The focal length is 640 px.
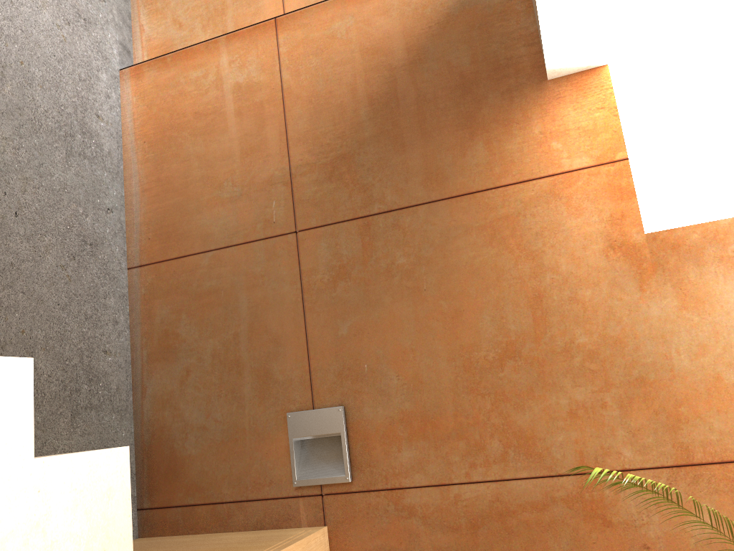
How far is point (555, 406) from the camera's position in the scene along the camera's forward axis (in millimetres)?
2037

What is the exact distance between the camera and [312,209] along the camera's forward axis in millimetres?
2443

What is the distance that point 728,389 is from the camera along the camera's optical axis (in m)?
1.89

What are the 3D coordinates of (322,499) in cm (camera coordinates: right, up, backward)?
(-16, -79, -224)

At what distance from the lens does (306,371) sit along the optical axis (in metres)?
2.34

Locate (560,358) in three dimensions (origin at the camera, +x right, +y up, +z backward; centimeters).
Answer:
(63, -27, -206)

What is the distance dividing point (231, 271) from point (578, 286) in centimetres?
131

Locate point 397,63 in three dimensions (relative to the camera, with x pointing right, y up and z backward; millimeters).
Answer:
(116, 807, -2421)

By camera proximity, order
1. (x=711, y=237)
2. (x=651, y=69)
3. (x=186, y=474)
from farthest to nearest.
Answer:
(x=186, y=474), (x=651, y=69), (x=711, y=237)

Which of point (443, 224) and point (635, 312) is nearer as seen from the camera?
point (635, 312)

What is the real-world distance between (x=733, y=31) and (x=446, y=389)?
4.88ft

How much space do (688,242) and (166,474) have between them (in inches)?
80.5

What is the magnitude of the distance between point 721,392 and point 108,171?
2422 mm

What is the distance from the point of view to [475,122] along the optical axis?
2280 millimetres

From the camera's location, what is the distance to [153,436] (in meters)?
2.52

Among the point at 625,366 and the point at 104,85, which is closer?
the point at 625,366

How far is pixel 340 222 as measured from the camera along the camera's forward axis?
239 cm

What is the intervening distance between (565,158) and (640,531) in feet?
3.92

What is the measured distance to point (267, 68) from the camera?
2.62 m

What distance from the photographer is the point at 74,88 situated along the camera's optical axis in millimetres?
2581

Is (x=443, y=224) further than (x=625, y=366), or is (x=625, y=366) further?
(x=443, y=224)

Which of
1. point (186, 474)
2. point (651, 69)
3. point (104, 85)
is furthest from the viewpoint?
point (104, 85)

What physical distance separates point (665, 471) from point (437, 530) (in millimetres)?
735
